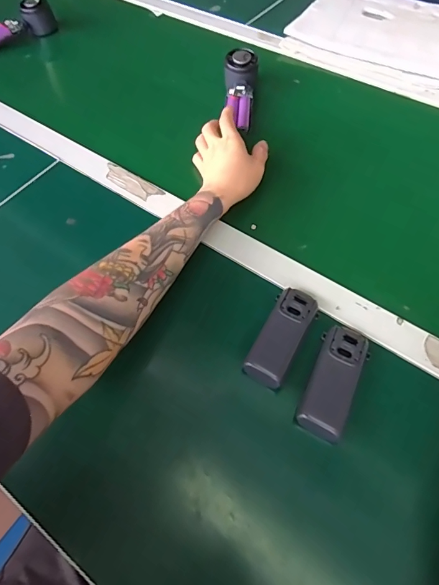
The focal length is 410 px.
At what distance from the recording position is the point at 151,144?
1.57 m

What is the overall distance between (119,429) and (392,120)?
579 mm

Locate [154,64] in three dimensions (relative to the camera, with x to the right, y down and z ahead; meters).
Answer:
(-0.234, -0.820, 1.348)

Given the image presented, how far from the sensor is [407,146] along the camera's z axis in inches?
22.65

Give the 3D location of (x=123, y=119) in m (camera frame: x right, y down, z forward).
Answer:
(-0.374, -0.675, 1.491)

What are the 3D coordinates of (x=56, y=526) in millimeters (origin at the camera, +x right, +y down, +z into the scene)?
(-165, 232, 460)

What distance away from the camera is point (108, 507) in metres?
0.48

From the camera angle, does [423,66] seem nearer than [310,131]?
No

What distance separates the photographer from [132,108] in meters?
1.47

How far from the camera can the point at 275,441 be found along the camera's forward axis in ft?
1.37

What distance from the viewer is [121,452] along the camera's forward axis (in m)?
0.49

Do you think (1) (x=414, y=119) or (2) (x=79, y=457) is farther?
(1) (x=414, y=119)

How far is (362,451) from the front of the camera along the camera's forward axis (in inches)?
15.48

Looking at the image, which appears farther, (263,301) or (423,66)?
(423,66)

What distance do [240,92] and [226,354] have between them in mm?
393

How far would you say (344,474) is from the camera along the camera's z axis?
15.46 inches

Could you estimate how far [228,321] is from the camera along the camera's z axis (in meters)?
0.51

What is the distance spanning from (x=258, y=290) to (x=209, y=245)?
87mm

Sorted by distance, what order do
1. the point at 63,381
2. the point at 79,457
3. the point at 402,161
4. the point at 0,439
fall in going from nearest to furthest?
the point at 0,439, the point at 63,381, the point at 79,457, the point at 402,161

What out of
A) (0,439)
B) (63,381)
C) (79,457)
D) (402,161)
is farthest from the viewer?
(402,161)

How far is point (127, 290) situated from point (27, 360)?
0.10m

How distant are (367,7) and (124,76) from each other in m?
0.91

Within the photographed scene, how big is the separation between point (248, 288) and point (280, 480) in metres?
0.20
